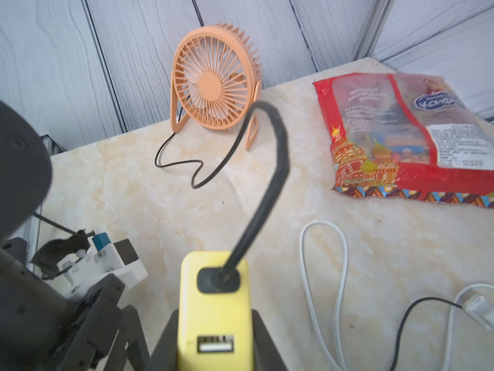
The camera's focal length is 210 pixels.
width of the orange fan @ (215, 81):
0.133 metres
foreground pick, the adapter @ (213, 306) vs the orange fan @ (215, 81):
the adapter
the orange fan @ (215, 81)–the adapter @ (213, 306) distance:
0.298 metres
